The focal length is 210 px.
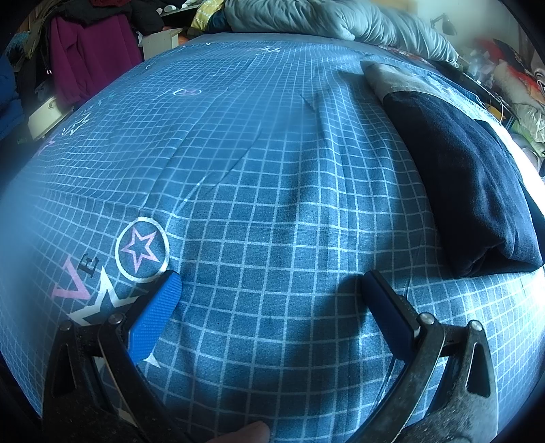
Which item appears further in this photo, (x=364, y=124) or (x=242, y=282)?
(x=364, y=124)

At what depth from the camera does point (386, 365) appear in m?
0.081

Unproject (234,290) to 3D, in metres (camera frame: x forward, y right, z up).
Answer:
(0.107, -0.019, -0.035)

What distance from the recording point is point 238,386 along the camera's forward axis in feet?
0.262

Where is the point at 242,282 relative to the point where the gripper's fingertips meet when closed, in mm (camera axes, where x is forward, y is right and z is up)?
(-21, -15, 3)

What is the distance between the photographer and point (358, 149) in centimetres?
15.8

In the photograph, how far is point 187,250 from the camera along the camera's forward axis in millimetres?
119

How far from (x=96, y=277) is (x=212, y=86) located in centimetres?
27.8

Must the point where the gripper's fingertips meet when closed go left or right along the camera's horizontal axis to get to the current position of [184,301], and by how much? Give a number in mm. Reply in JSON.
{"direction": "left", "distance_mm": 47}

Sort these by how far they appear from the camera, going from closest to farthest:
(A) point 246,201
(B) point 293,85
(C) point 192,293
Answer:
1. (C) point 192,293
2. (A) point 246,201
3. (B) point 293,85

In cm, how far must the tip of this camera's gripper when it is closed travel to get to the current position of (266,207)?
4.5

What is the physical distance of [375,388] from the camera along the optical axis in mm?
74

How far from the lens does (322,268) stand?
11.3cm

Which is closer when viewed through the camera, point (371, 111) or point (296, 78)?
point (371, 111)

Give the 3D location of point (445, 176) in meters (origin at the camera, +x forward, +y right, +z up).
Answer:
(0.109, 0.124, 0.033)

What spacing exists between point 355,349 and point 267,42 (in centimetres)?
73.3

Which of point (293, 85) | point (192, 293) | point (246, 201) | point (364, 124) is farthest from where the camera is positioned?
point (293, 85)

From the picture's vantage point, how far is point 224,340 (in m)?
0.093

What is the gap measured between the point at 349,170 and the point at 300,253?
0.253ft

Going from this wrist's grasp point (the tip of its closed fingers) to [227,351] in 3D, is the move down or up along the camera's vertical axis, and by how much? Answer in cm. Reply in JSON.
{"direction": "down", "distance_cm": 2.9}

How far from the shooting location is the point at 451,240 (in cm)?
9.9

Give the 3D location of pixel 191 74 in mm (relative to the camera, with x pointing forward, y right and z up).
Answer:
(297, -145, 273)

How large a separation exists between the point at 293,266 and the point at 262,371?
59 millimetres

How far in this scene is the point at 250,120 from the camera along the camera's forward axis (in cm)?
19.1

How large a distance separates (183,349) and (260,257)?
0.221ft

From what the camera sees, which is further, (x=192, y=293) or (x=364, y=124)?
(x=364, y=124)

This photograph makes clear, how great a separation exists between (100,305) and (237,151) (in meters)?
0.156
